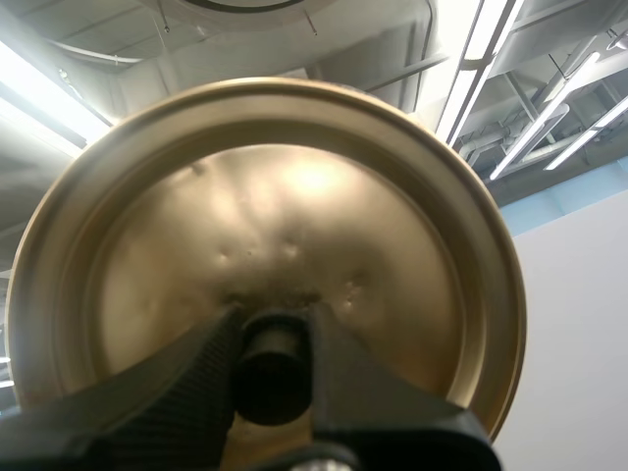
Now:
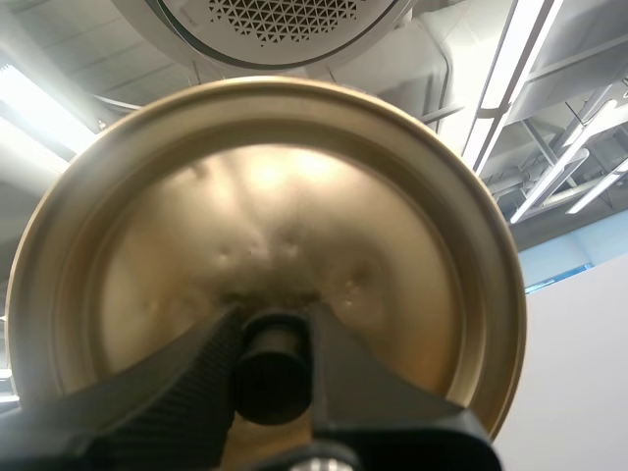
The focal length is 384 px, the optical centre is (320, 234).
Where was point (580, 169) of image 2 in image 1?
[559, 125]
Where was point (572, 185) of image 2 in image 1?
[551, 142]
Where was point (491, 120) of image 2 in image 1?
[473, 72]
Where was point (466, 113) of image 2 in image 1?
[449, 64]
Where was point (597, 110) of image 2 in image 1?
[579, 63]
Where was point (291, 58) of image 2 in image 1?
out of view
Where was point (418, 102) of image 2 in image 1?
[400, 52]
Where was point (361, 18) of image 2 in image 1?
out of view
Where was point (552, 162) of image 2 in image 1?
[533, 117]
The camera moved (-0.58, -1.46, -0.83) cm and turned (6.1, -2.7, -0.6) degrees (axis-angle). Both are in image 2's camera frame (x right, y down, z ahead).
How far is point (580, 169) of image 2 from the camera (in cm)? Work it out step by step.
Match in image 1: (559, 125)
Lens distortion: small
With the camera's turn undone = (559, 125) rotated by (-6.1, 2.7, 0.6) degrees = (580, 168)
Shift in y = 168 − 169 = -1 px, too small to triangulate
Depth by eye ≈ 422.6 cm
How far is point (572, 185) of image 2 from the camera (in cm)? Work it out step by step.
Match in image 1: (551, 142)
Lens distortion: small
With the camera's turn undone = (551, 142) rotated by (-6.1, 2.7, 0.6) degrees = (572, 185)
Shift in x = 572 − 572 = 0 px, too small to triangulate
Depth by eye ≈ 430.3 cm
